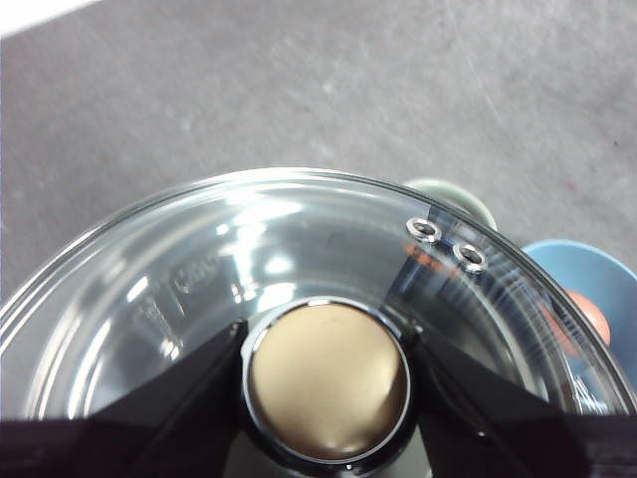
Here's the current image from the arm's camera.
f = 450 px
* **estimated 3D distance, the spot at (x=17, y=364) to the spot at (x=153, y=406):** 9 centimetres
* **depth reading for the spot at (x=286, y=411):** 10 centimetres
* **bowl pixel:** (x=587, y=270)
